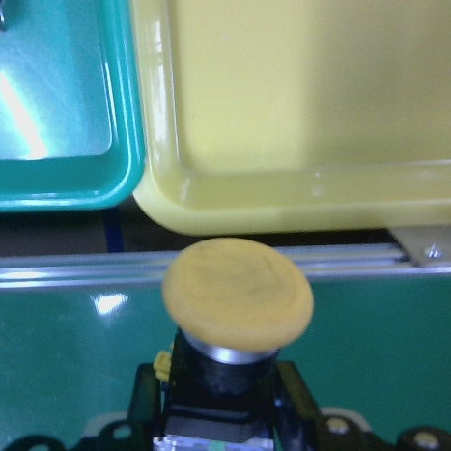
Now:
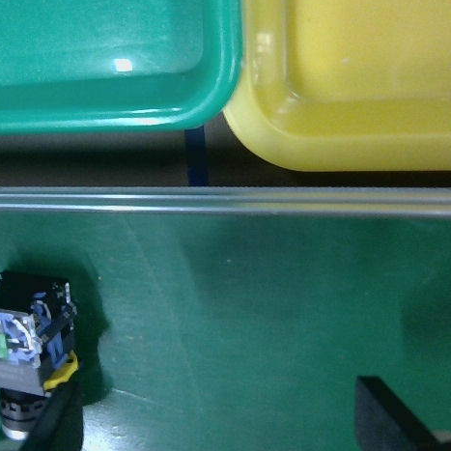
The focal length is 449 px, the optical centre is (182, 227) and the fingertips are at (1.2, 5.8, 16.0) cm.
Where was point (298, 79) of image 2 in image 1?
[189, 164]
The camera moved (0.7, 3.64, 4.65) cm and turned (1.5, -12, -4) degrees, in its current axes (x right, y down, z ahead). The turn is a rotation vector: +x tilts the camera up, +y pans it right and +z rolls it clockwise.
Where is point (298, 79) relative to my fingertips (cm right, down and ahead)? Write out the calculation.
Match in image 1: (189, 164)
Lens distortion: small
With the camera's turn undone = (189, 164) rotated by (-1.5, 12, 4) degrees = (289, 178)
Disparity in y = 178 - 79 = 99 px
Pixels from centre = 178 - 227 = -49 px
Depth = (focal length * move down - pixels from centre * move ahead) / disparity = (449 * 3.64 - (-49) * 4.65) / 99 = (1634.36 - (-227.85)) / 99 = 1862.21 / 99 = 18.8 cm
Right of the camera = (x - centre x) * depth / focal length = (298 - 182) * 18.8 / 449 = 4.9 cm
Down from the camera = (y - centre y) * depth / focal length = (79 - 227) * 18.8 / 449 = -6.2 cm
Offset = (right, down, depth) - fingertips = (4.9, -6.2, 18.8) - (1.2, 5.8, 16.0) = (3.7, -12.0, 2.8) cm
Would closing now pinch that exact spot? no
